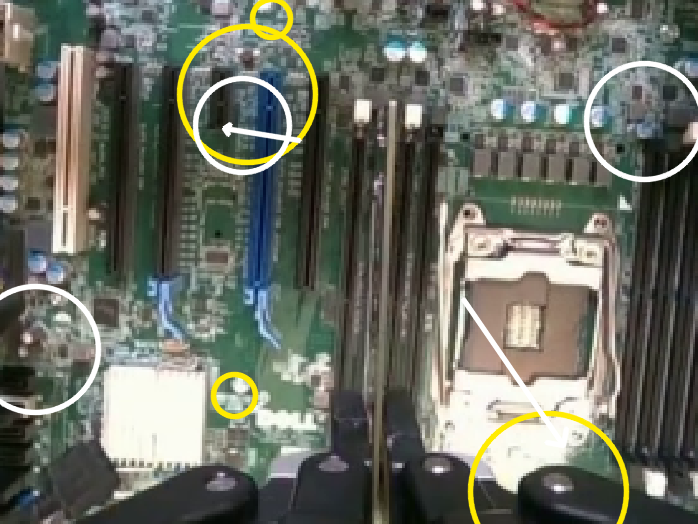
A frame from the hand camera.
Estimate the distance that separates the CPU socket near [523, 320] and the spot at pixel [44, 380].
distance from the CPU socket near [523, 320] to the spot at pixel [44, 380] is roughly 21.1 cm

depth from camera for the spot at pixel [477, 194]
Along the camera's viewing axis, the spot at pixel [477, 194] is 29.7 cm out.

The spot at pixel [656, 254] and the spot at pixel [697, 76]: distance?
The vector from the spot at pixel [656, 254] to the spot at pixel [697, 76] has a length of 7.7 cm.

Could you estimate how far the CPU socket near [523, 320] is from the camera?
The range from the camera to the CPU socket near [523, 320] is 30.4 cm.

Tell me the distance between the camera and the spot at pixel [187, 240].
In this image, the depth of the spot at pixel [187, 240] is roughly 29.7 cm.

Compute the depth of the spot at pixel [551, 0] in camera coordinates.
From the lens, the spot at pixel [551, 0] is about 27.6 cm away.

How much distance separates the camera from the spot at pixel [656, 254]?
Looking through the camera, the spot at pixel [656, 254] is about 30.3 cm away.

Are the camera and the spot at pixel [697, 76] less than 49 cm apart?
Yep.

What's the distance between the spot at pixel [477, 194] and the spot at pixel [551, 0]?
distance from the spot at pixel [477, 194] to the spot at pixel [551, 0] is roughly 8.4 cm

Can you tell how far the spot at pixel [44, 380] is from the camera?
The distance from the camera to the spot at pixel [44, 380] is 30.4 cm.

